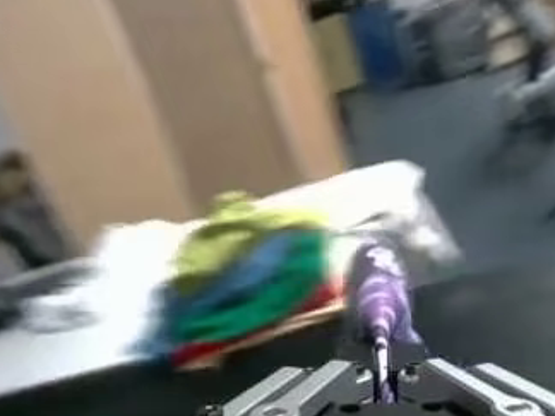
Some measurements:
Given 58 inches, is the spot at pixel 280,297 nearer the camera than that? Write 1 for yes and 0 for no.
1
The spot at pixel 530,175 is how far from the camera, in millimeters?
Approximately 2838 millimeters
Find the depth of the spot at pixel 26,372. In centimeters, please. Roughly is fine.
Approximately 92 centimeters
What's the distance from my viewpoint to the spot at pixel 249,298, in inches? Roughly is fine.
Approximately 28 inches
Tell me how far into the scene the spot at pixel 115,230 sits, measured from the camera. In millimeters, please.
Approximately 1136 millimeters
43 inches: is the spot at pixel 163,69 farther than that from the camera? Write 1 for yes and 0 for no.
1
